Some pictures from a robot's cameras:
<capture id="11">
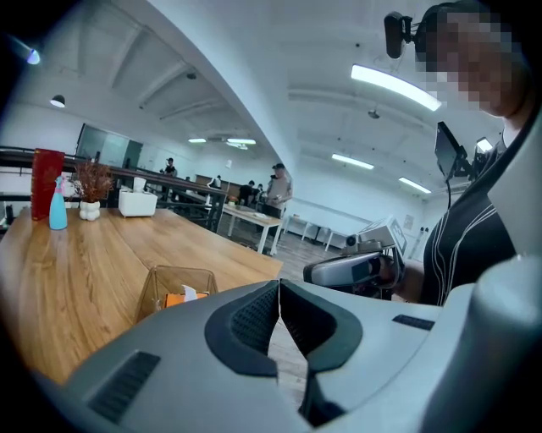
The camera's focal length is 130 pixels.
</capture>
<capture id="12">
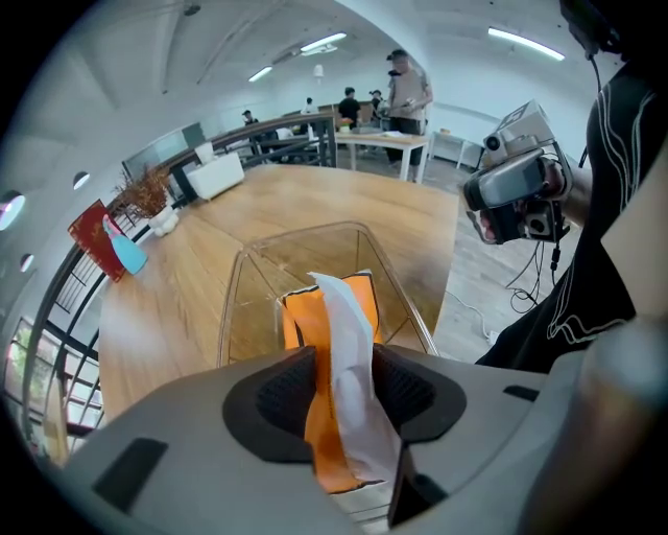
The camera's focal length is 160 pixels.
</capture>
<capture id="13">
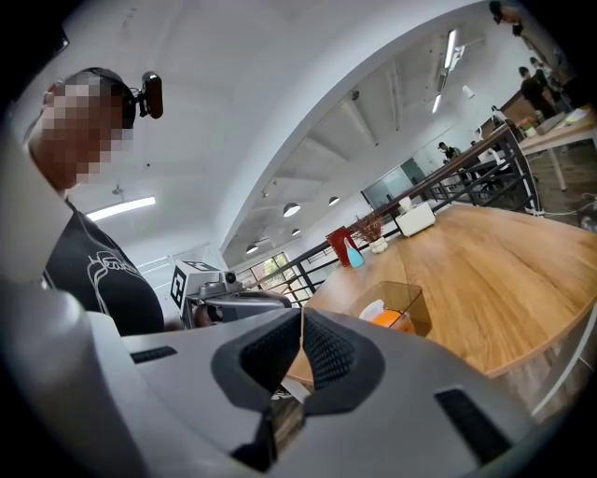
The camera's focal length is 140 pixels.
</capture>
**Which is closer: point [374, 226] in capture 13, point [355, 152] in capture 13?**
point [374, 226] in capture 13

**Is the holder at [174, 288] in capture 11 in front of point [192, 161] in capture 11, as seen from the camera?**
yes

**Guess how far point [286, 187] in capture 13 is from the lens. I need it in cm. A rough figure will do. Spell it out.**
four hundred seventy-eight centimetres

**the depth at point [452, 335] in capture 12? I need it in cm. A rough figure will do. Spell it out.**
eighty-four centimetres

